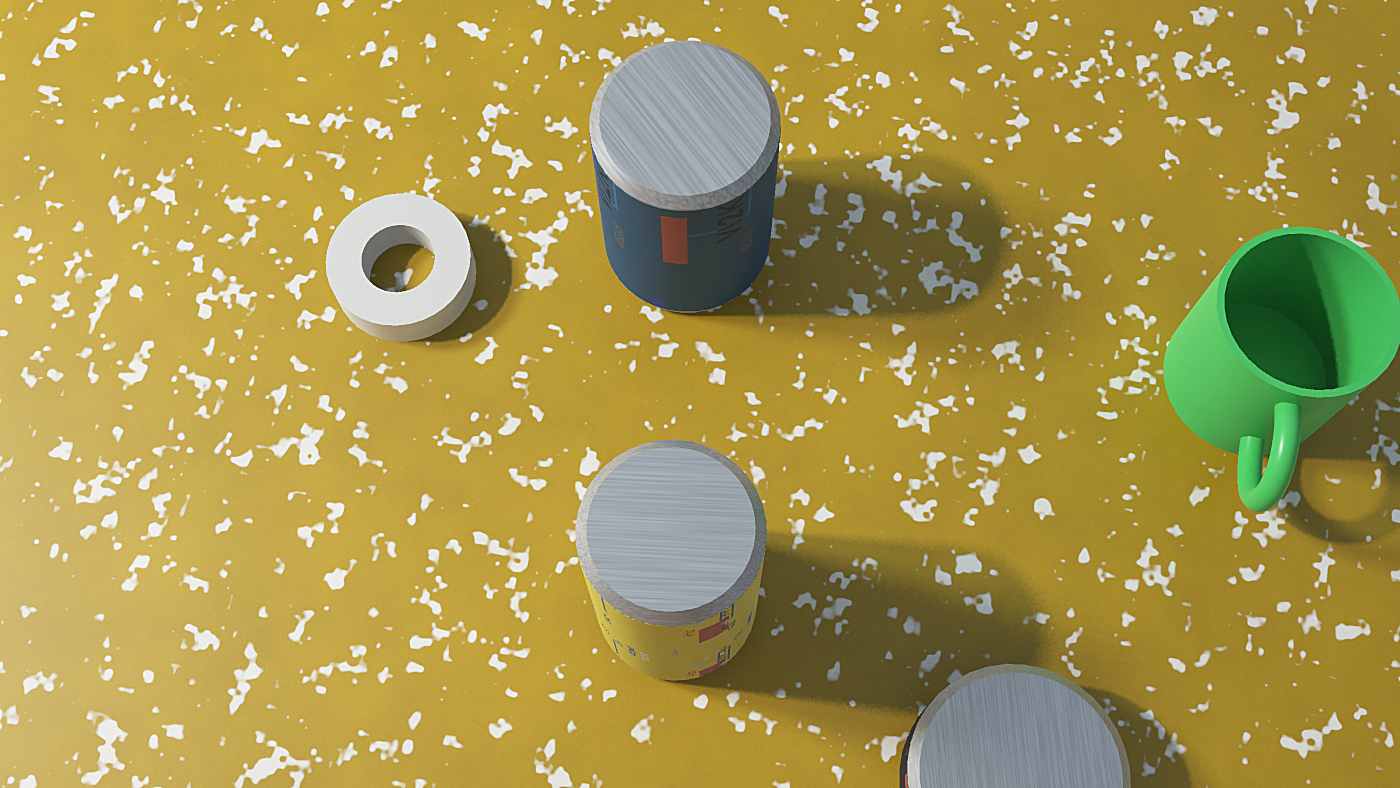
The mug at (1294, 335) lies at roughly 27.3 inches from the camera.
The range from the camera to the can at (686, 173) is 23.7 inches.
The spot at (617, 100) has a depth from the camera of 24.1 inches.
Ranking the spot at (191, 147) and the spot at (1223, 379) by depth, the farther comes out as the spot at (191, 147).
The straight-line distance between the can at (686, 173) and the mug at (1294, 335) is 11.3 inches.
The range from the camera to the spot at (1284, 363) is 27.1 inches.
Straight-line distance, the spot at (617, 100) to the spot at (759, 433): 6.3 inches.
